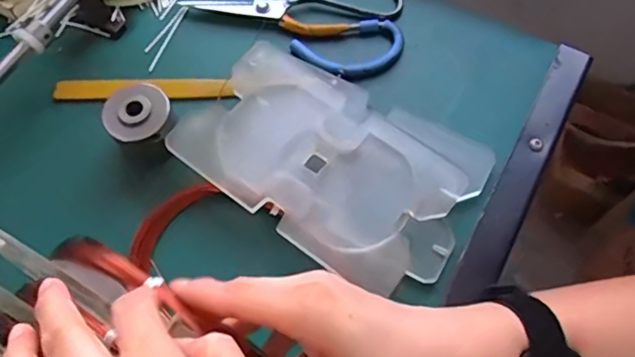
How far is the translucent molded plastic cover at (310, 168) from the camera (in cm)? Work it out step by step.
Opposite edges: (176, 123), (448, 259)
Actual size ≈ 22.2 cm
Size in the image = √((448 − 176)² + (259 − 123)²) = 304 px
Focal length ≈ 550 px
Distance from the camera = focal length × actual size ÷ size in the image = 550 × 22.2 ÷ 304 = 40.2 cm
